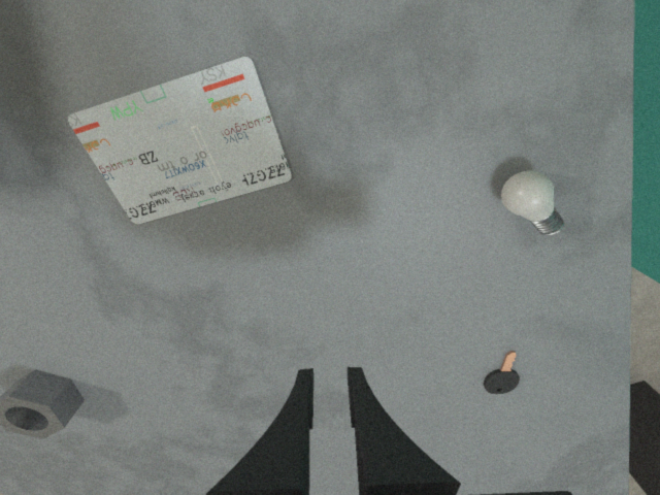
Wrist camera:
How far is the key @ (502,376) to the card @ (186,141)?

248mm

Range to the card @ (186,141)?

142mm

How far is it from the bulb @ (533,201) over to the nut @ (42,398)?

302mm

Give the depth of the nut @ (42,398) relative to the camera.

197mm

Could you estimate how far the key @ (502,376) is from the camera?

221mm

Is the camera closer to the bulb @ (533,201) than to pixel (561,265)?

yes

